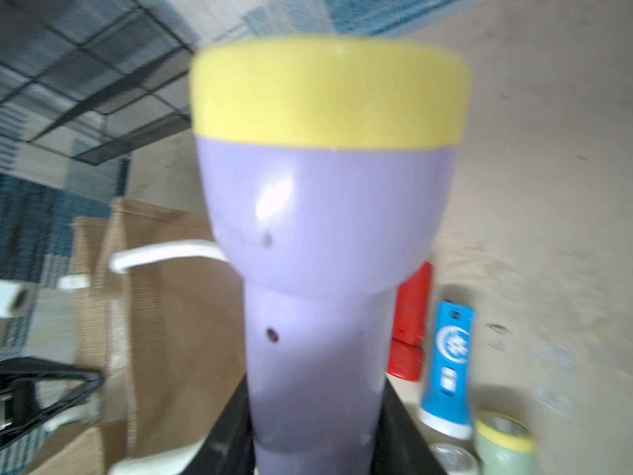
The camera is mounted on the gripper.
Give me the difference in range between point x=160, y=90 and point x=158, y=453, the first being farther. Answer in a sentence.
Point x=160, y=90 sits 13.5 inches further back.
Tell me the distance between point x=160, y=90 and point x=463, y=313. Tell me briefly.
25.4 inches
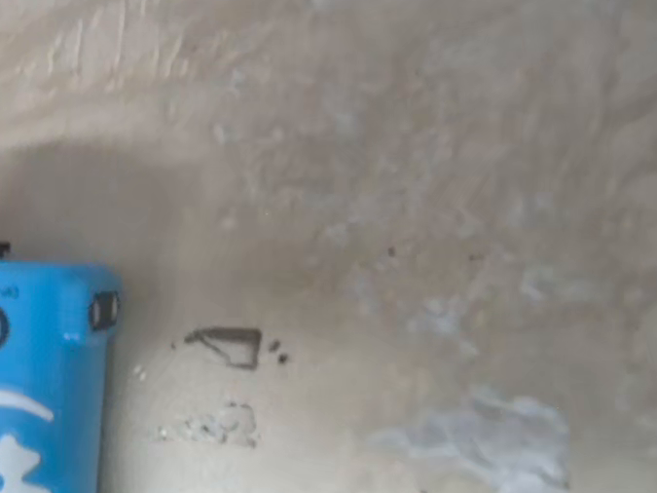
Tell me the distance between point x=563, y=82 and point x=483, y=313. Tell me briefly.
1.5 inches
